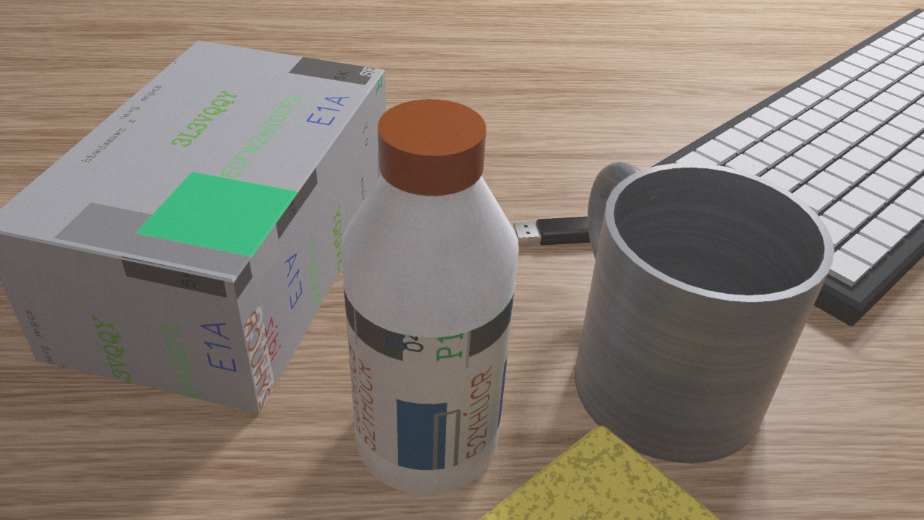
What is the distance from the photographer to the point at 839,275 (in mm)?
366

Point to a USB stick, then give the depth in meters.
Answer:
[553,231], 0.396 meters

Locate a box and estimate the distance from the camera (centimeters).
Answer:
(197, 223), 29.1 centimeters

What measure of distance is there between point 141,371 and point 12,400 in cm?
5.1

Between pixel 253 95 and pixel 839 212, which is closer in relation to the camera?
pixel 253 95

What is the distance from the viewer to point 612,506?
10.13 inches

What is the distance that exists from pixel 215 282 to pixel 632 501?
0.155 m

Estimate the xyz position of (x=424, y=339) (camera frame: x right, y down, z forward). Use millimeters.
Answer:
(-11, 24, 238)

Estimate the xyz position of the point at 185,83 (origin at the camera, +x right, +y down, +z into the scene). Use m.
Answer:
(-0.127, -0.081, 0.369)

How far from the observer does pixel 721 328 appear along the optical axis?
0.845 feet

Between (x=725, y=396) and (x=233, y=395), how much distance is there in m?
0.182

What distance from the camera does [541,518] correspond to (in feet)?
0.830

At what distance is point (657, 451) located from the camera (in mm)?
302

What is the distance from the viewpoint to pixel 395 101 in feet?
1.654

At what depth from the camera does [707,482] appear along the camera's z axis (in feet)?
0.978

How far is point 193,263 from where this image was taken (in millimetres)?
274

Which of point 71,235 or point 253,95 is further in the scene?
point 253,95

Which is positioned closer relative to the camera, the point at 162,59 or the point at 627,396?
the point at 627,396

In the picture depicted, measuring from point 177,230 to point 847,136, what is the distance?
36.9cm
